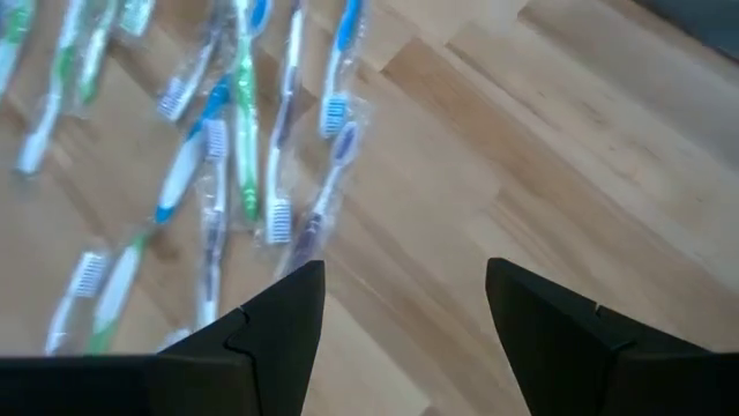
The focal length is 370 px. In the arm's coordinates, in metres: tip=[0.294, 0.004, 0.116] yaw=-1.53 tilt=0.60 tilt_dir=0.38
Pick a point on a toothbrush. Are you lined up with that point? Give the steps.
Toothbrush: at (37, 138)
Going straight down, the gripper lands at: (440, 277)
Error right in the picture ≈ -0.310 m
Error up in the picture ≈ 0.109 m
Picture right, in the arm's axes = (cos(yaw), sin(yaw)) = (cos(-1.53), sin(-1.53)) = (0.041, -0.999)
Picture up, in the arm's axes = (-sin(yaw), cos(yaw)) = (0.999, 0.041)
Move = error right × picture right + error up × picture up = -0.310 × (0.041, -0.999) + 0.109 × (0.999, 0.041) = (0.096, 0.314) m
New position = tip + move = (0.294, 0.004) + (0.096, 0.314) = (0.390, 0.318) m
Distance to move = √(0.096² + 0.314²) = 0.328 m
Lined up (within 0.02 m)? 0.328 ≥ 0.02, so no
